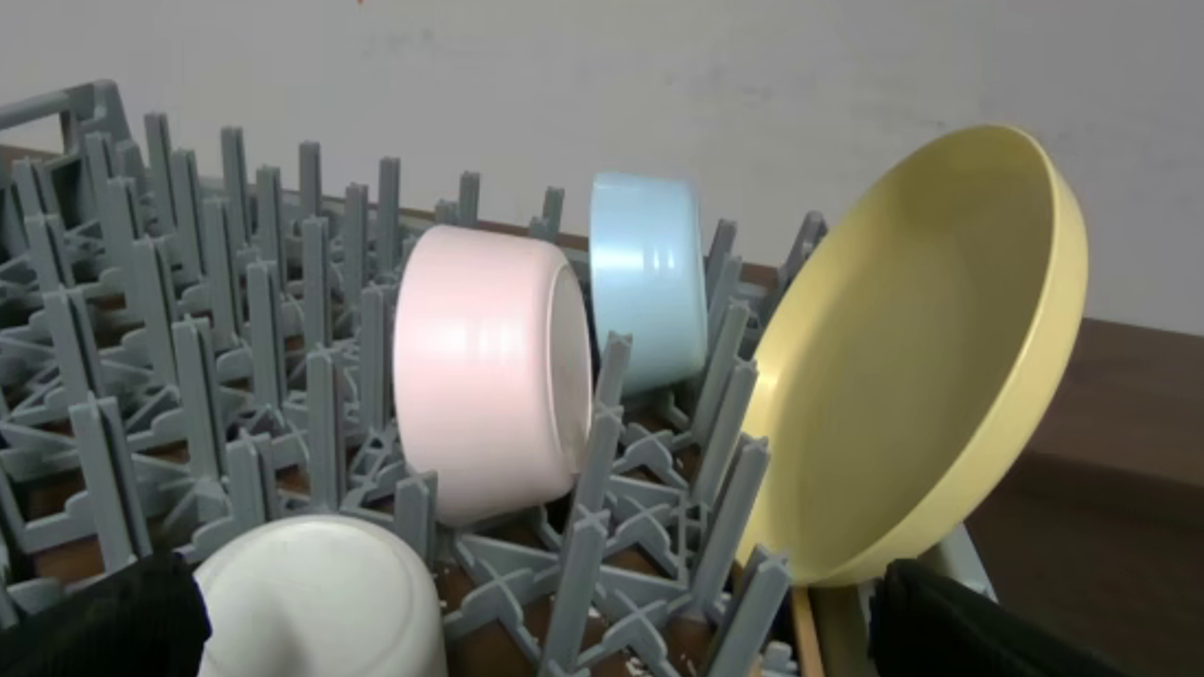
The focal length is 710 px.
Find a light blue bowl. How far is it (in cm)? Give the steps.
Pixel: (646, 244)
Edges: (640, 177), (656, 387)
Size in the image = √((656 - 640)² + (387 - 177)²) = 211 px
Real size ≈ 9.9 cm
Distance = focal length × real size / size in the image = 710 × 9.9 / 211 = 33.3 cm
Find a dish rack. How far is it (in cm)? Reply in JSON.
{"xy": [110, 320], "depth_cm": 39.7}
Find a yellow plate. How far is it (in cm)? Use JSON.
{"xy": [918, 338], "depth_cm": 27.5}
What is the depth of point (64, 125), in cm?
45.8
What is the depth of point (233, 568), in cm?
15.7
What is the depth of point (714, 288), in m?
0.404
